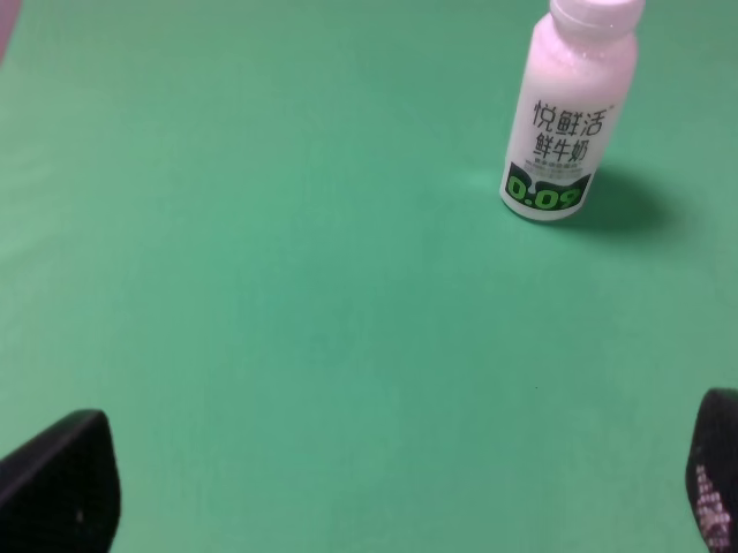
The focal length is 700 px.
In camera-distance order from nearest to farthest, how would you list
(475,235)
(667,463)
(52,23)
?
(667,463) → (475,235) → (52,23)

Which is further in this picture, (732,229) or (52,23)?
(52,23)

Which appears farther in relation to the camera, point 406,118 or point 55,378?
point 406,118

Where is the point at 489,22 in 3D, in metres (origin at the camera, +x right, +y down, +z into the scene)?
(0.088, -0.180, 0.509)

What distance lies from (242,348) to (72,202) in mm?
149

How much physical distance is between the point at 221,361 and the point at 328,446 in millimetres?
73

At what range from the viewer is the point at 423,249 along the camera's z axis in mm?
406

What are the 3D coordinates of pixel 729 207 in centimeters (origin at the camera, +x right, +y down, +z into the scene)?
(21.4, -3.8, 42.0)

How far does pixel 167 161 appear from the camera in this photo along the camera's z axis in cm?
44.2

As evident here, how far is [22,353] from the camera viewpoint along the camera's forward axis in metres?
0.37

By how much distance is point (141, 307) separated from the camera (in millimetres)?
387

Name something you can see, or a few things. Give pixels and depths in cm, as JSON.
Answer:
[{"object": "bottle", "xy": [567, 116], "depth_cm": 34.2}]

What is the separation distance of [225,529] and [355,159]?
231 millimetres

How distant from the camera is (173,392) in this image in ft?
1.18

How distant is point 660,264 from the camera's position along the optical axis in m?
0.40

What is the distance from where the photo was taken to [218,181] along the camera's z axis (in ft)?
1.42

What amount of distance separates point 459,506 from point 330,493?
0.199 feet

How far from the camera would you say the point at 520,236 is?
41.0cm
